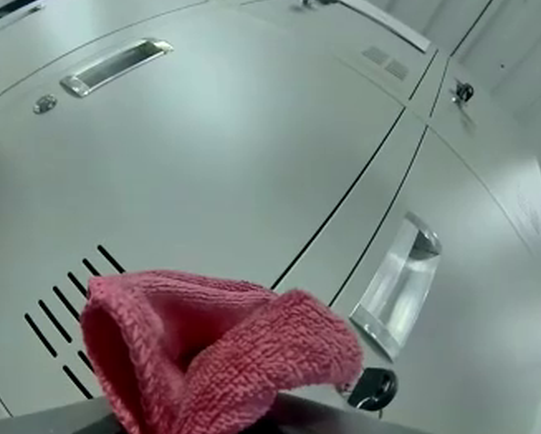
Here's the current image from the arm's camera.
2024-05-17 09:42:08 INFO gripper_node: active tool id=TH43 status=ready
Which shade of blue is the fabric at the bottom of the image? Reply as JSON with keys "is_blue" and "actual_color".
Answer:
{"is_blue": false, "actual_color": "pinkish red"}
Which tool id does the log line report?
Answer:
TH43
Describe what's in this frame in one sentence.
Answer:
A pinkish-red cloth is bunched up at the bottom of the view in front of pale metal lockers with vent slots, recessed handles and locks.
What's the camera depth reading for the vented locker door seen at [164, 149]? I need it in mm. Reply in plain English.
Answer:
From the look of it, the vented locker door seen at [164, 149] is 156 millimeters from the camera.
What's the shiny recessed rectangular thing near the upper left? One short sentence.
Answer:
It's a recessed metal door handle.
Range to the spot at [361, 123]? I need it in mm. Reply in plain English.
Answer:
The spot at [361, 123] has a depth from the camera of 235 millimeters.
